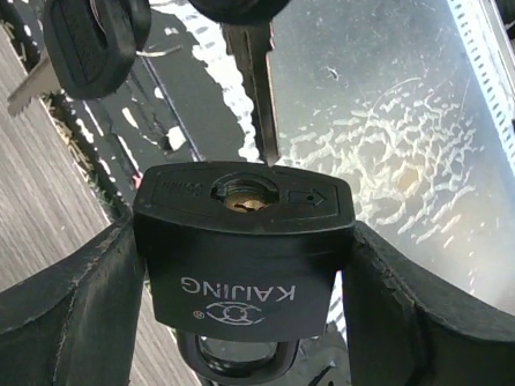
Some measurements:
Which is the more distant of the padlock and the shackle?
the shackle
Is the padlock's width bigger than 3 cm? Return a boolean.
true
